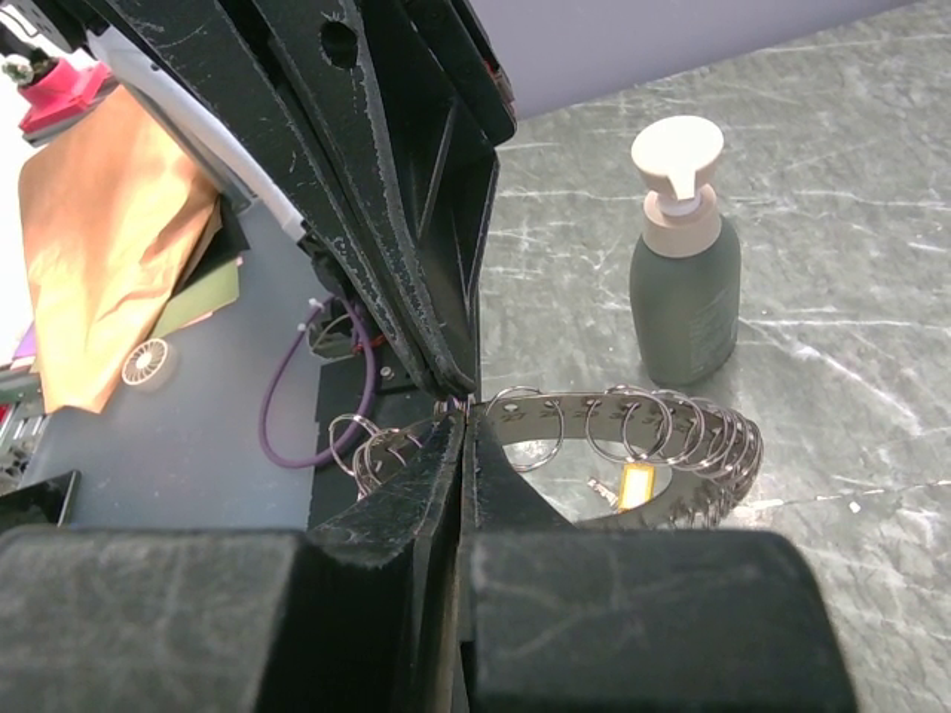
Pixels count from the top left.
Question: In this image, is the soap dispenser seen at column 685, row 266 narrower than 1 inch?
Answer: no

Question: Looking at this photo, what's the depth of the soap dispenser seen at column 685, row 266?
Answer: Its depth is about 14.1 inches.

